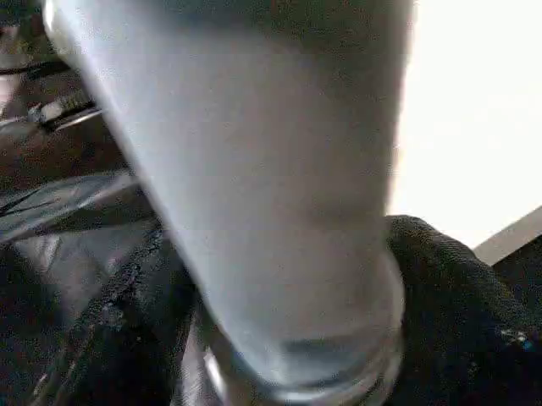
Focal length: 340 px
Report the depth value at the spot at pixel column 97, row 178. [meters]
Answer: around 0.210 meters
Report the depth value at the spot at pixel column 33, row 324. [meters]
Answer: around 0.144 meters
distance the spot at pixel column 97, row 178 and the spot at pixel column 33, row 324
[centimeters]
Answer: around 9.5 centimeters
